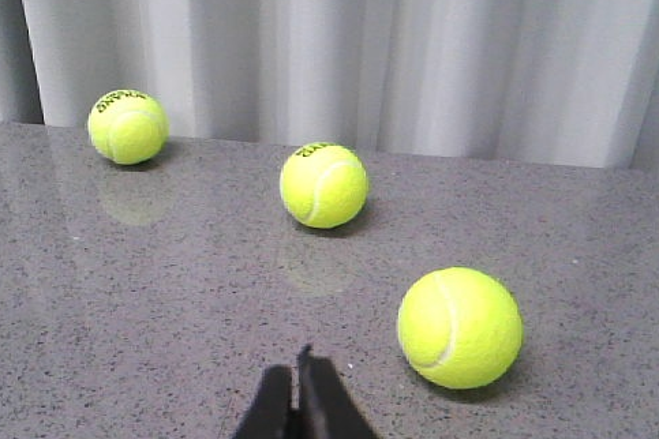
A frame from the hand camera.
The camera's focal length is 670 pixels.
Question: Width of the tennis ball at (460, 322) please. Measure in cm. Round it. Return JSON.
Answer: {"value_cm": 7}

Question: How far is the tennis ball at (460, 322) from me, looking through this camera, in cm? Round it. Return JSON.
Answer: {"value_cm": 35}

